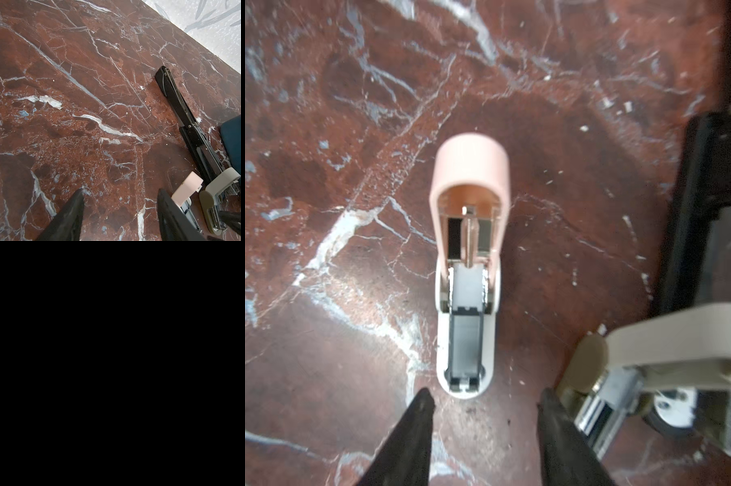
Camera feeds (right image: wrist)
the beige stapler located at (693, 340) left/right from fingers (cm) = 6.6 right
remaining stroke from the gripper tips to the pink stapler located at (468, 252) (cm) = 3.4
